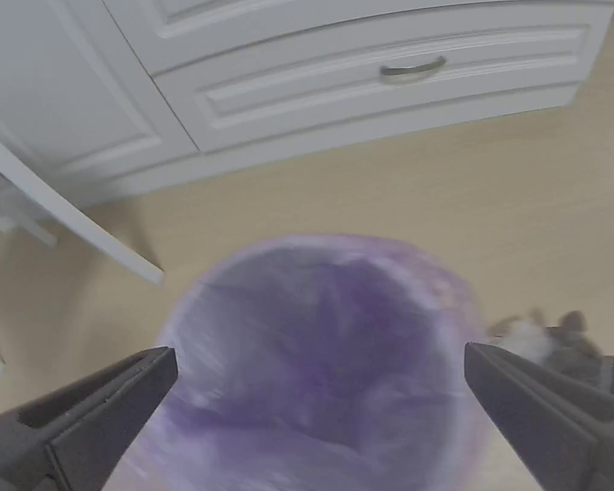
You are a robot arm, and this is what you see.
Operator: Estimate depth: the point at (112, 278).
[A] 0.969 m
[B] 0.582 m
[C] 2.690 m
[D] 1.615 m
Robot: B
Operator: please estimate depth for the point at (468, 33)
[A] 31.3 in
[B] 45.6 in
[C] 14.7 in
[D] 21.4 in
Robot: C
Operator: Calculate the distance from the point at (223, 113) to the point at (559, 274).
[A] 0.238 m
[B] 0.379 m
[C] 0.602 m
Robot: C
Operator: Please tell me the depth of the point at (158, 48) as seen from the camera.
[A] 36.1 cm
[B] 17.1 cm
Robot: A
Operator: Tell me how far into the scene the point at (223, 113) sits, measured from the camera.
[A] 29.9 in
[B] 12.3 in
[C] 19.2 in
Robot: C
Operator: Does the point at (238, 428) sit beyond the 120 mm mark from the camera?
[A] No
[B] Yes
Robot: B
